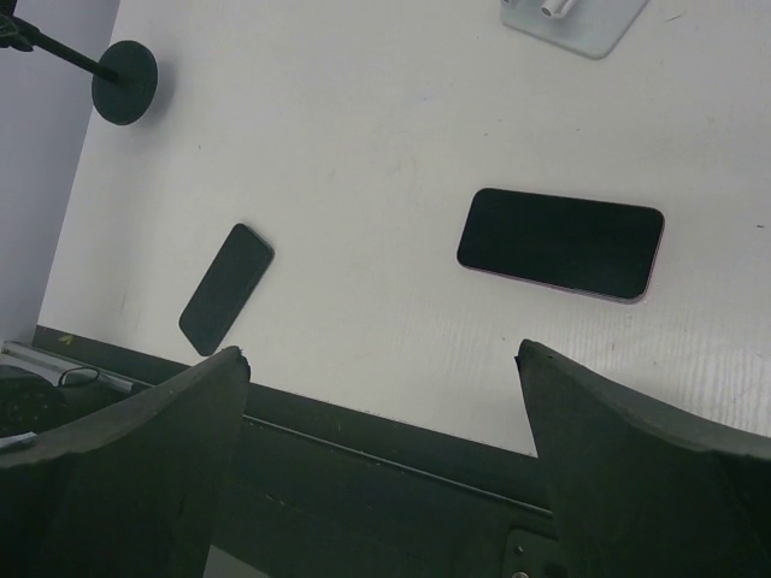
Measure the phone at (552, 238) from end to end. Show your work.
True span ≈ 14.4 cm
Edges: (466, 222), (654, 257)
Apparent span = √((654 − 466)² + (257 − 222)²) = 191 px
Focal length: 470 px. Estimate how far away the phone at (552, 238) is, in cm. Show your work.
Distance = focal length × true span / apparent span = 470 × 14.4 / 191 = 35.4 cm
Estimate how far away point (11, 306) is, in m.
0.751
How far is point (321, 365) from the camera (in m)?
0.452
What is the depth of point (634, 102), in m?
0.356
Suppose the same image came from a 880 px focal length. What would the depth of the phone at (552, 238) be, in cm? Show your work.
Distance = focal length × true span / apparent span = 880 × 14.4 / 191 = 66.3 cm
